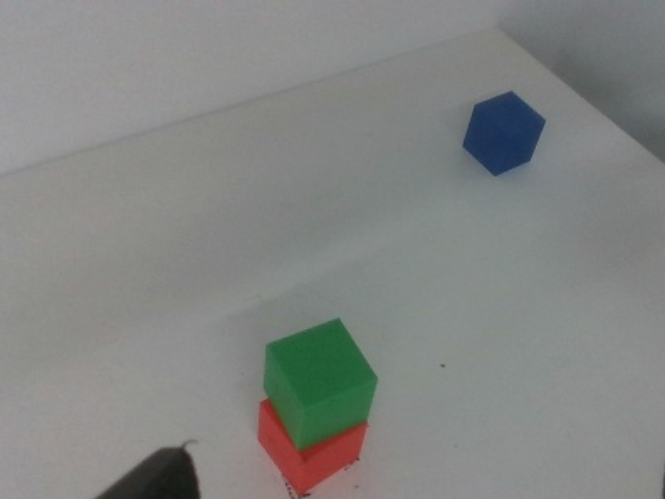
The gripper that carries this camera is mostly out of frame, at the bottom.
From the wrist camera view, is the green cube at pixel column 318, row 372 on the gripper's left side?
yes
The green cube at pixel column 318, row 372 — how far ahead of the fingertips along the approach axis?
about 11.2 inches
